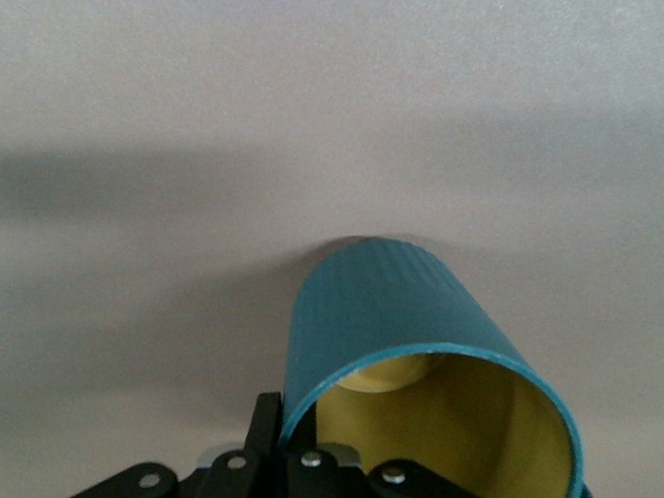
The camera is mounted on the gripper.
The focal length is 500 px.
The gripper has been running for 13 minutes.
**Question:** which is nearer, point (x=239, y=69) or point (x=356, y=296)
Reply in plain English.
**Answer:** Looks like point (x=356, y=296).

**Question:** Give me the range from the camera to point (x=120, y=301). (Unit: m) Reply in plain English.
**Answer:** Maybe 0.218m.

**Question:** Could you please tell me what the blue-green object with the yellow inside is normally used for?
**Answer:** Holding drinks

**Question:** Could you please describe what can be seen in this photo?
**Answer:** A blue-green cup with a yellow inside is tilted so that its open end faces the camera, with black gripper parts at its rim. Behind it is a plain, pale greyish surface with soft shadows. Nothing else stands out in the scene.

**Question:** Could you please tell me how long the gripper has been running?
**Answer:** 13 minutes

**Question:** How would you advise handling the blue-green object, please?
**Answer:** Grip it gently but securely

